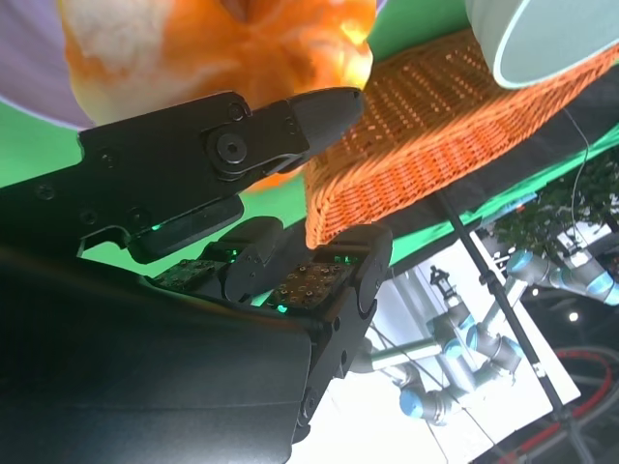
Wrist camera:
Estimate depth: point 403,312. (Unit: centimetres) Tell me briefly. In this image, the depth of point 403,312 is roughly 186.5 centimetres.
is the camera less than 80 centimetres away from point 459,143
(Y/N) Y
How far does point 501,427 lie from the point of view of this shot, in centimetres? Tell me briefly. The range from the camera to point 501,427 is 177.6 centimetres.
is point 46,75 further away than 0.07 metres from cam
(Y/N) Y
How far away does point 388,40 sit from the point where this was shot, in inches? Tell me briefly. From the viewpoint of this photo, point 388,40 is 10.9 inches away.
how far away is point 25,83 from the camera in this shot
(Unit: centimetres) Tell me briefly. The camera is separated from point 25,83 by 15.2 centimetres.
